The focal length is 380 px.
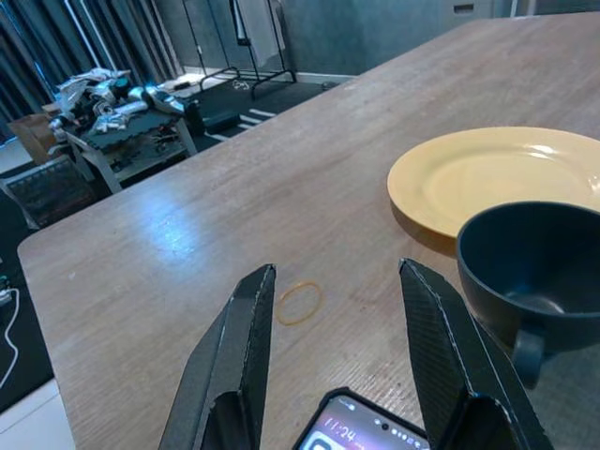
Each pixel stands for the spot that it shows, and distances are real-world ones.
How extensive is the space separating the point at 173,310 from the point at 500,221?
0.892 ft

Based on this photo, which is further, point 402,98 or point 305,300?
point 402,98

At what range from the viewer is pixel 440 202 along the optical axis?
37.0cm

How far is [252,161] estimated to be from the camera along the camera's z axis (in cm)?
56.3

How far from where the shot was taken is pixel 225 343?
74 millimetres

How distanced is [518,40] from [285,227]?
2.289 ft

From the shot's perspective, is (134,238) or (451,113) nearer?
(134,238)

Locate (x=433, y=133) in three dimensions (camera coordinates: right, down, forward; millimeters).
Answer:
(174, -122, 510)

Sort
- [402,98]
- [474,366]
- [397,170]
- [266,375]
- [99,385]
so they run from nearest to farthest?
1. [474,366]
2. [266,375]
3. [99,385]
4. [397,170]
5. [402,98]

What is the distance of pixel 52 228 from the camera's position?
522mm

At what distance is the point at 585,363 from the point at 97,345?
358 mm

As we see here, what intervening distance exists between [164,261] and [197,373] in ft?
1.170

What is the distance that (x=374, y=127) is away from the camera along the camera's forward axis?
56.8cm

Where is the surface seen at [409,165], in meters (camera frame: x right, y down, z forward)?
(0.118, -0.066, 0.425)

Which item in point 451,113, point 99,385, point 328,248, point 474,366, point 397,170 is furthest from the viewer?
point 451,113

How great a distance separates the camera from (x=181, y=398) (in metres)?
0.068

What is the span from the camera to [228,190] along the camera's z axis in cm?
50.3

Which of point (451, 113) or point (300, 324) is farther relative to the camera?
point (451, 113)

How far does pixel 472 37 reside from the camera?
0.868 metres

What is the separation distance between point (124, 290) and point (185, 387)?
0.348 metres

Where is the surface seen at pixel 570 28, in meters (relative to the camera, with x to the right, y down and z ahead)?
(0.536, -0.394, 0.764)

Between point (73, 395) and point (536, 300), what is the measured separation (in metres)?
0.341

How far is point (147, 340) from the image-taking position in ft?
1.036
